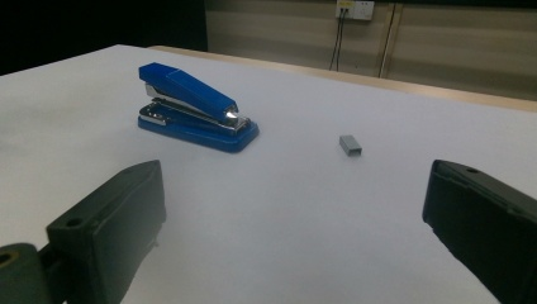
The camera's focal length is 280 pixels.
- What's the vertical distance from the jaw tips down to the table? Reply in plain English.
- The drop is 0.080 m.
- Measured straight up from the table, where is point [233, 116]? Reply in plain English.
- Its height is 0.024 m.
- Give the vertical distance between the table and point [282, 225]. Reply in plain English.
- Its height is 0.000 m.
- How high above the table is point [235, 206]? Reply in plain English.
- It's 0.000 m up.
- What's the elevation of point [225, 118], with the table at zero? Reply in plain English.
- It's 0.027 m up.
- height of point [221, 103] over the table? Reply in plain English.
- It's 0.037 m up.
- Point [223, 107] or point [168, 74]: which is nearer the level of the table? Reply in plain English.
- It's point [223, 107].
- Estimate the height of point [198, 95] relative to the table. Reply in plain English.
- It's 0.043 m up.
